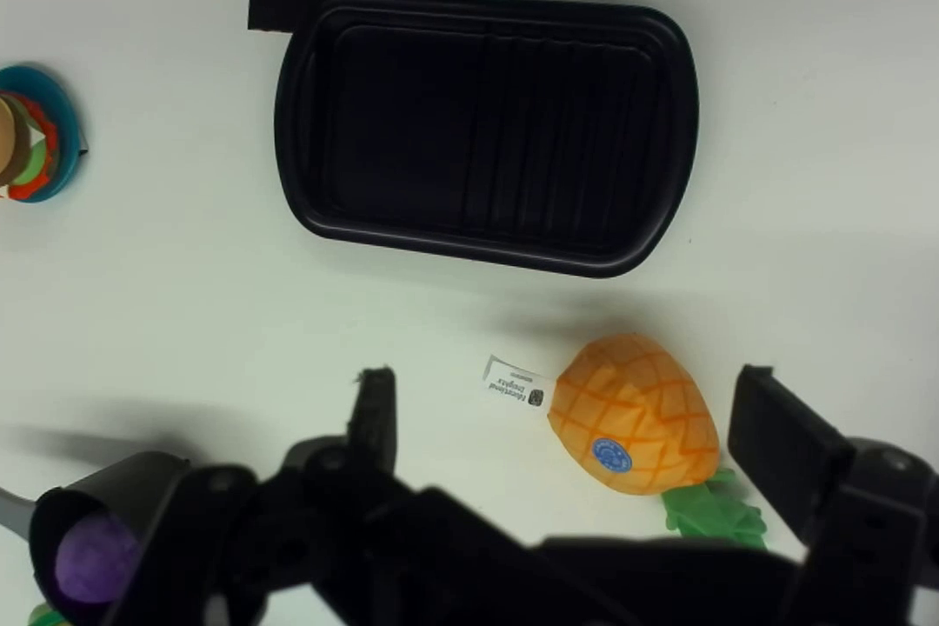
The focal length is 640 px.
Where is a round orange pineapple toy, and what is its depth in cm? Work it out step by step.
Position in the image: (630, 420)
Edge pixels: (575, 360), (698, 483)
Size in the image = sqrt((698 - 575)**2 + (483 - 360)**2) = 174 px
Real size ~ 9.4 cm
Distance = focal length * real size / size in the image = 640 * 9.4 / 174 = 34.6 cm
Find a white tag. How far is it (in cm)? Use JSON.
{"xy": [510, 381], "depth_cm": 43.7}
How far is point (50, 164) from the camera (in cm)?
48.1
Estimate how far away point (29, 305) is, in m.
0.52
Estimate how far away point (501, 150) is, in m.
0.41
